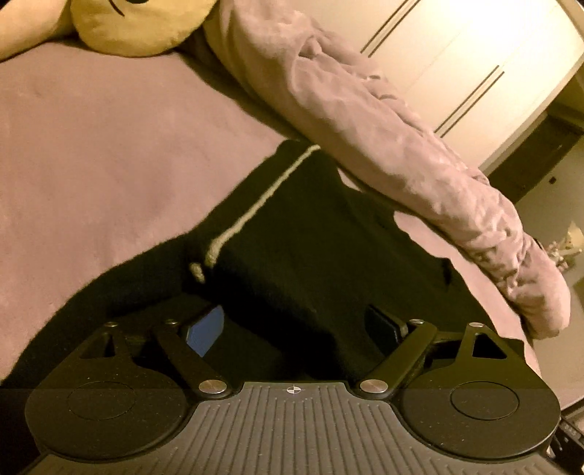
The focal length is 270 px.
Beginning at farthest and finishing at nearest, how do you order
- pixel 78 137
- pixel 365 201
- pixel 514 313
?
pixel 514 313 → pixel 365 201 → pixel 78 137

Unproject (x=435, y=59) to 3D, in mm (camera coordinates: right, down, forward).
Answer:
(1010, -1295, 1411)

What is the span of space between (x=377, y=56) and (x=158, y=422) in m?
2.110

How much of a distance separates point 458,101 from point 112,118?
2.129m

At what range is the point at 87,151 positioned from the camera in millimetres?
176

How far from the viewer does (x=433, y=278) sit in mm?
357

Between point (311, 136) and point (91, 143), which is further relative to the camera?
point (311, 136)

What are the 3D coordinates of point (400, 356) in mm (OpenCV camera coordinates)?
(33, 35, 74)

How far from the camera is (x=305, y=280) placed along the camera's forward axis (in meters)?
0.210

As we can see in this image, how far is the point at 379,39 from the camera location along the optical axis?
1453 millimetres

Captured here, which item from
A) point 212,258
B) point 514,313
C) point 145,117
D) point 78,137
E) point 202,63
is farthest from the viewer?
point 514,313

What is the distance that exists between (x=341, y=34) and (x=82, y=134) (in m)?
1.975

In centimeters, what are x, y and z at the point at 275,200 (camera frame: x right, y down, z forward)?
(-1.4, -3.8, 24.1)

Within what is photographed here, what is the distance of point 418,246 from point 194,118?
36.2cm

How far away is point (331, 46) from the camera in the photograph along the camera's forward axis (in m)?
0.596

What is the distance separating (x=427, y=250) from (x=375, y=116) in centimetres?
23.8

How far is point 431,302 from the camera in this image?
31.4 centimetres

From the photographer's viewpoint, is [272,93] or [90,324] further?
[272,93]

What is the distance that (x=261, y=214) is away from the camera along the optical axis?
0.220 m

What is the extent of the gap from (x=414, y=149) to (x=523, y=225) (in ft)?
9.444

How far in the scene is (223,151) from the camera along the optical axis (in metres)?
0.282

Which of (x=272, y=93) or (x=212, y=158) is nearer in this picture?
(x=212, y=158)

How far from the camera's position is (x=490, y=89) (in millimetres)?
1376
